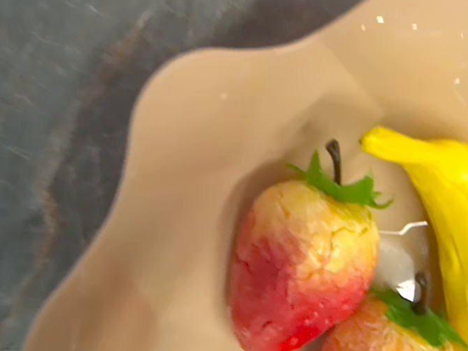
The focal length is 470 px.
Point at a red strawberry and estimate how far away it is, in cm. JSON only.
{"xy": [308, 237], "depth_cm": 16.3}
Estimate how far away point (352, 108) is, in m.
0.19
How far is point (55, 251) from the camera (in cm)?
21.8
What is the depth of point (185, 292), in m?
0.20
